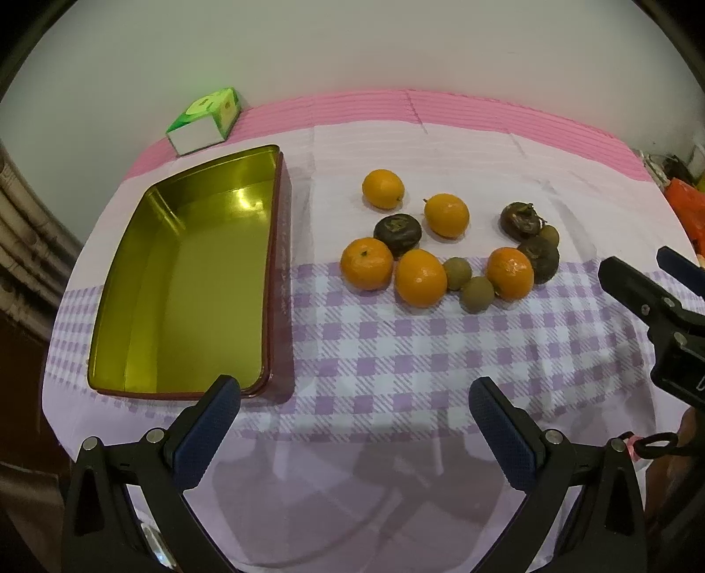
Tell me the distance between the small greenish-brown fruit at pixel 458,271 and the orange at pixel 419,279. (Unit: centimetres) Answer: 3.6 centimetres
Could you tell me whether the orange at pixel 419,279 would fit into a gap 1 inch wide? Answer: no
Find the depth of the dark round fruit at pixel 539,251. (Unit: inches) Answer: 7.2 inches
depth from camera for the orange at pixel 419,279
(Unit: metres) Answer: 0.174 metres
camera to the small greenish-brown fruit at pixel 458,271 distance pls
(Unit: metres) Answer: 0.186 metres
